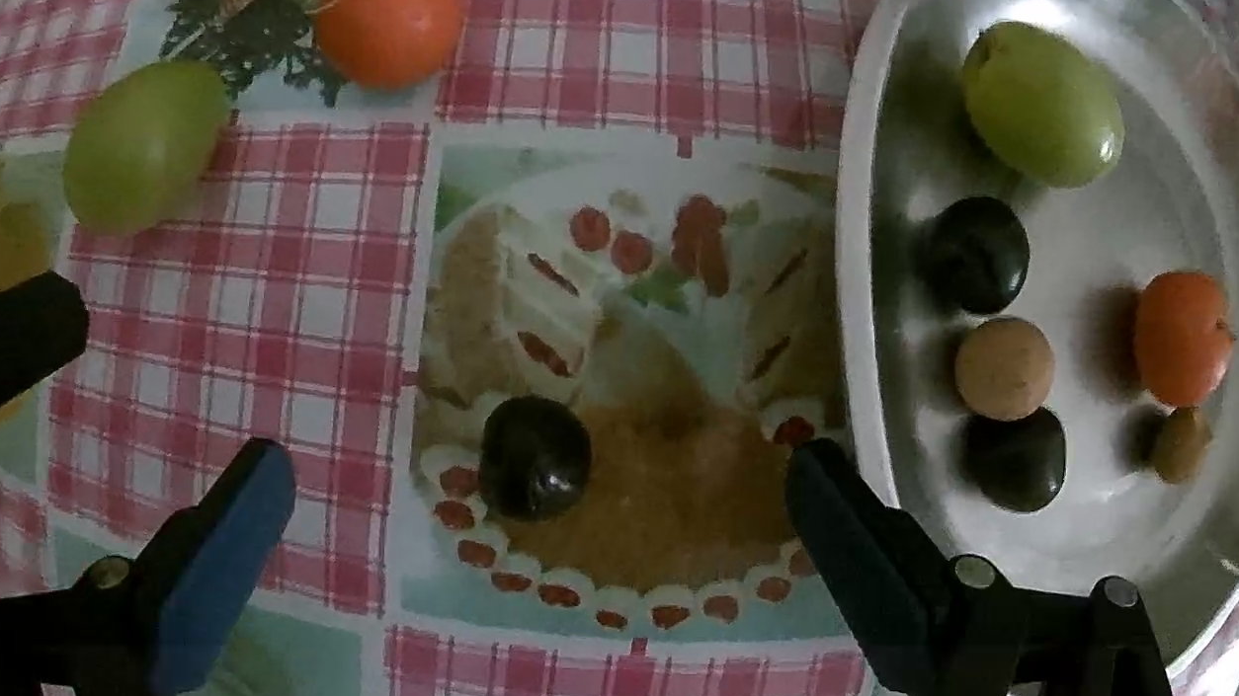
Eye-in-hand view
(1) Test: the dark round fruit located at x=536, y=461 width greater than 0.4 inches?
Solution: Yes.
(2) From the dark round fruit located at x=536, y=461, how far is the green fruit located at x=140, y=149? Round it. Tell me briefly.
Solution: Roughly 5 inches.
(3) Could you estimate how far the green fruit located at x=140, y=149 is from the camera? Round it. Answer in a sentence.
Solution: It's roughly 5 inches from the lens.
